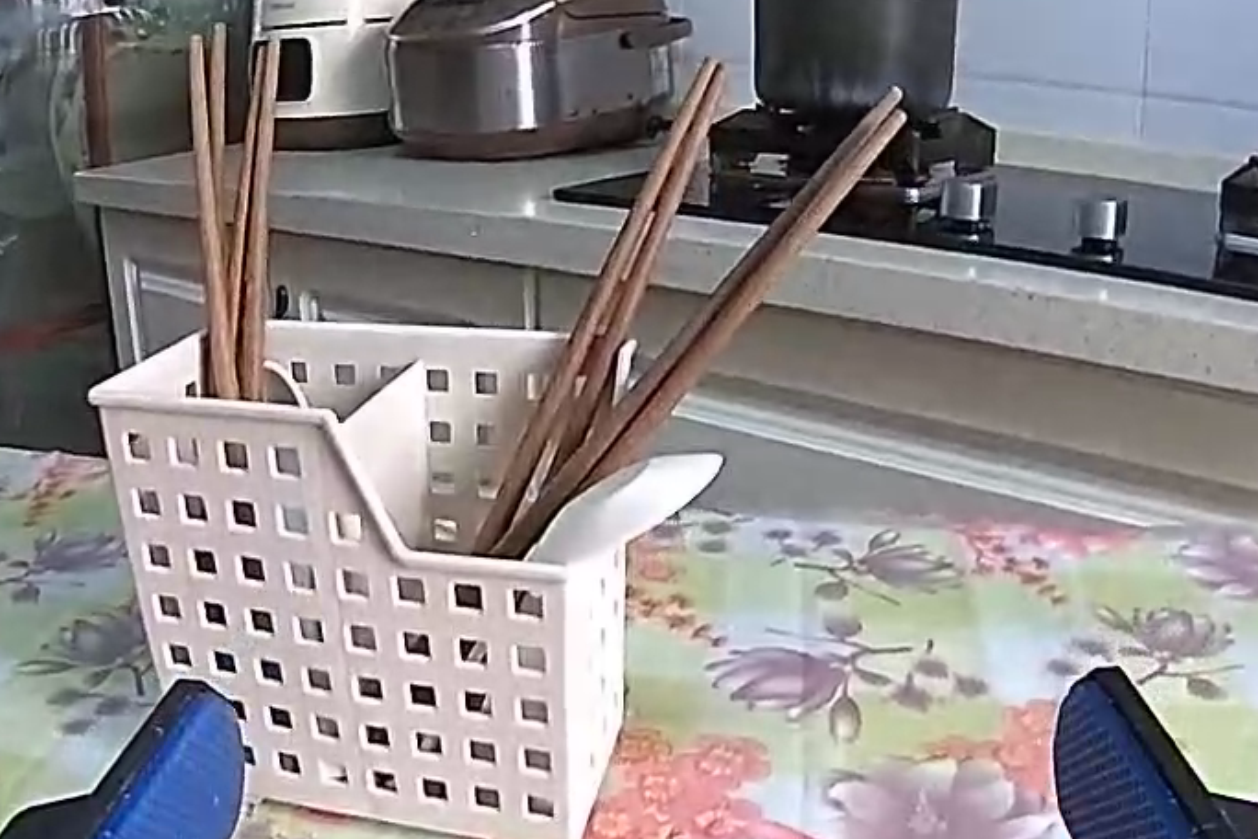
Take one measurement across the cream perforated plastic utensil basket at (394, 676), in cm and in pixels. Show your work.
Real size ≈ 17.2 cm
Edges: (324, 322), (435, 831)
Size in the image = √((435 - 324)² + (831 - 322)²) = 521 px
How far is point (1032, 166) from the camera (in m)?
1.148
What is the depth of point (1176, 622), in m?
0.471
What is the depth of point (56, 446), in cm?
154.7
